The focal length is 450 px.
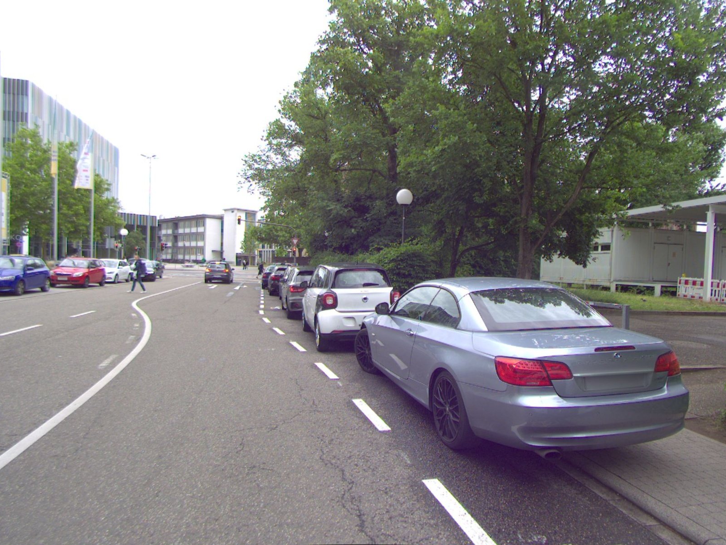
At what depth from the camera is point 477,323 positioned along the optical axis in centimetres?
379

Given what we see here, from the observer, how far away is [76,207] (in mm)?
39241

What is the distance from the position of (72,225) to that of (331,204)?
31294mm

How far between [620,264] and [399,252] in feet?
62.2

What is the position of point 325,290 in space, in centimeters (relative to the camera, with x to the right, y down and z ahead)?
(-67, 31, 790)

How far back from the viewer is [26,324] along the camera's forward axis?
8947mm

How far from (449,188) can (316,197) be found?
28.3 ft

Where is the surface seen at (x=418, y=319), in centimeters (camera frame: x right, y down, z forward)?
(58, 47, 468)

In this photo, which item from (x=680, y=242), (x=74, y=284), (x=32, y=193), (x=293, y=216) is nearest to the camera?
(x=74, y=284)

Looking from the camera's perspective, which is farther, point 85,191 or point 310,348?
point 85,191

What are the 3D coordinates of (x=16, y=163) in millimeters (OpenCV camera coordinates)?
(-29235, -8847, 37701)

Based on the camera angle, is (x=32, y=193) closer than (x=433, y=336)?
No

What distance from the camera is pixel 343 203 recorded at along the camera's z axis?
2269 centimetres

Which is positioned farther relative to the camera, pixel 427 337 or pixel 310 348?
pixel 310 348

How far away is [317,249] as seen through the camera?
30604 millimetres

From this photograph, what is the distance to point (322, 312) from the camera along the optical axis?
7.71 m

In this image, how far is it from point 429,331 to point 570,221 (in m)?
14.2

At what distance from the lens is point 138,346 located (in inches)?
282

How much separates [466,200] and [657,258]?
1839 centimetres

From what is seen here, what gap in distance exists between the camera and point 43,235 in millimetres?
38497

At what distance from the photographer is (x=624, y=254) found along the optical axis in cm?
2617

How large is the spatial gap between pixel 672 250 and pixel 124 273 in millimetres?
34551

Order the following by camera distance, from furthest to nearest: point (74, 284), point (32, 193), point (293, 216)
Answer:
point (293, 216), point (32, 193), point (74, 284)
